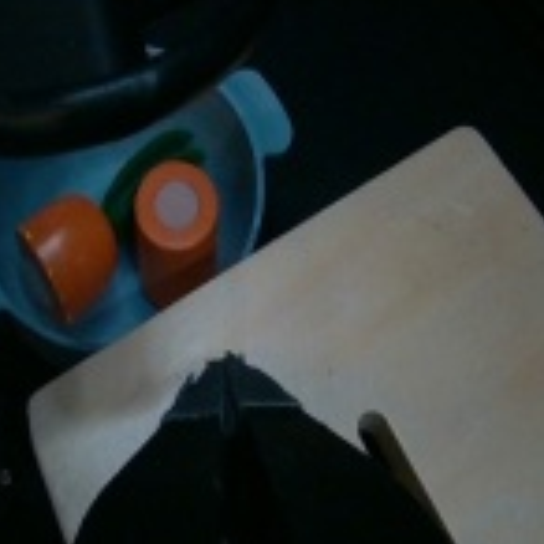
1. Let me know the depth of pixel x=527, y=281. Tell me briefly.
The range from the camera to pixel x=527, y=281 is 14.0 cm.
2. Tell me the distance from the viewpoint to pixel x=333, y=396. Tell me briefly.
Along the camera's viewing axis, pixel x=333, y=396 is 12.5 cm out.
3. Pixel x=136, y=389 — depth? Tell me briefly.
The camera is separated from pixel x=136, y=389 by 12.1 cm.
4. What's the depth to pixel x=523, y=467? Answer in a sentence.
From where the picture was taken, pixel x=523, y=467 is about 12.3 cm away.
5. distance camera pixel x=143, y=359
Tell me briefly.
Judging by eye, pixel x=143, y=359 is 12.4 cm from the camera.
6. What distance is pixel x=497, y=408 from the camera at? Tell me briefly.
From the lens, pixel x=497, y=408 is about 12.9 cm away.
7. i need the depth for pixel x=422, y=359
Answer in a sentence.
The distance between the camera and pixel x=422, y=359 comes out to 13.2 cm.
